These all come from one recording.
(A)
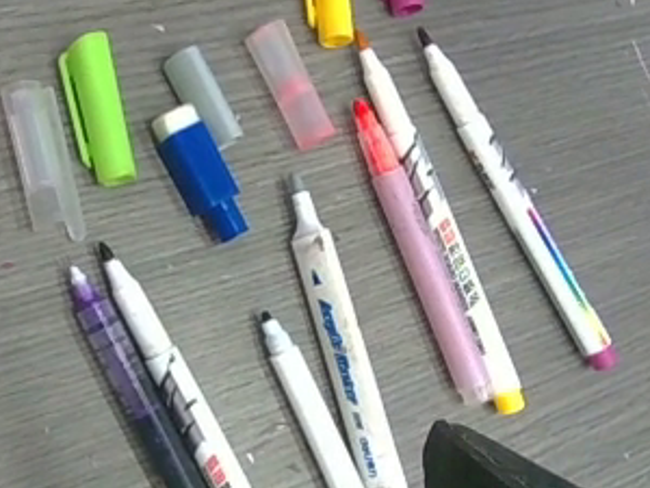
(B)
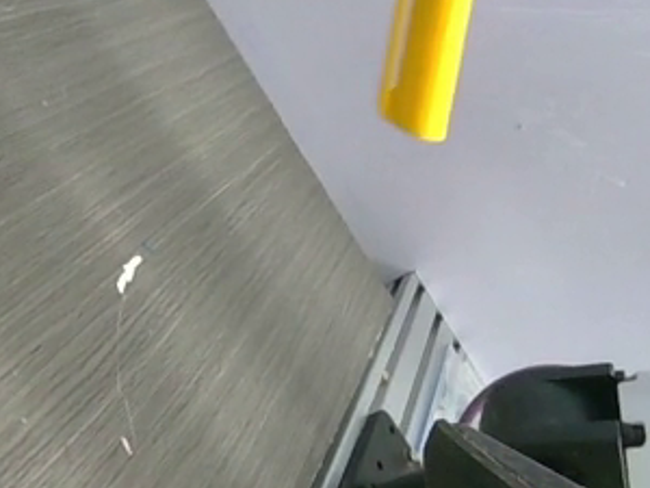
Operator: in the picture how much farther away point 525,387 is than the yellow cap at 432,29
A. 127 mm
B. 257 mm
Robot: B
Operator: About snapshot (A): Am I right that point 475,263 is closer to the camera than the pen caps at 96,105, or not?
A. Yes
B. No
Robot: B
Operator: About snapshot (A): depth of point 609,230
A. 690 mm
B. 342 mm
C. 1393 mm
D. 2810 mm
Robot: B
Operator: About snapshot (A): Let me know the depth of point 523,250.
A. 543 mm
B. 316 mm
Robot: B
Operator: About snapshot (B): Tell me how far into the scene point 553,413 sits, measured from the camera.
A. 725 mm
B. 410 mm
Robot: B
